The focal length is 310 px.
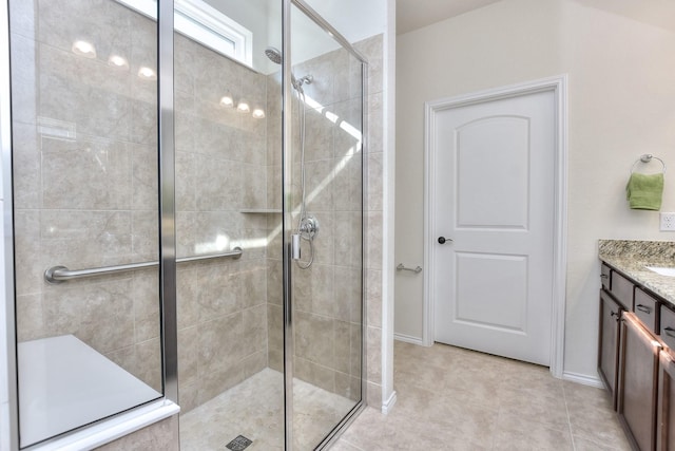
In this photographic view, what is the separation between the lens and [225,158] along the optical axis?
1.71m

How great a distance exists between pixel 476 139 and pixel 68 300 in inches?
108

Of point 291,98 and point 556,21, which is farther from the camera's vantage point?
point 556,21

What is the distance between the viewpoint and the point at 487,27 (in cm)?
241

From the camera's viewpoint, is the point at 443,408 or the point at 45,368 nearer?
the point at 45,368

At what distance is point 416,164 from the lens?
9.07ft

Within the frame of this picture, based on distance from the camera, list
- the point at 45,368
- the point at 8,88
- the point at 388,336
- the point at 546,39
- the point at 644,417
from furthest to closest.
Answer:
the point at 546,39
the point at 388,336
the point at 644,417
the point at 45,368
the point at 8,88

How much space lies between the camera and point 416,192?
2777mm

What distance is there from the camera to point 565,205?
2.14 meters

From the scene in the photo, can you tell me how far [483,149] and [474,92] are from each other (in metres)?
0.46

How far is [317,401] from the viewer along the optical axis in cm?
167

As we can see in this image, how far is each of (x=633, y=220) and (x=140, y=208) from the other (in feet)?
9.21

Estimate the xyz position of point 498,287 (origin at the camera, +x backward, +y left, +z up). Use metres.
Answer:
(-2.50, -1.29, -0.50)

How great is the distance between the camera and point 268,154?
61.7 inches

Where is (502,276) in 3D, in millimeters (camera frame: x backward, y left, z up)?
(-2480, -1312, -402)

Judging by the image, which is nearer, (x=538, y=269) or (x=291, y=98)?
(x=291, y=98)

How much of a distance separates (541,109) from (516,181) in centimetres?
54

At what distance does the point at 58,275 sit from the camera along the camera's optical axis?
122 cm

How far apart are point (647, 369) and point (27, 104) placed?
2520 mm

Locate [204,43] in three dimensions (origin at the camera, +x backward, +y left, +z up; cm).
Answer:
(-156, 67, 90)

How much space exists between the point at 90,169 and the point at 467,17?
2766mm

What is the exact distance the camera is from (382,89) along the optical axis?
5.98ft

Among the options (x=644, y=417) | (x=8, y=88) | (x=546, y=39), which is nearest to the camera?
(x=8, y=88)
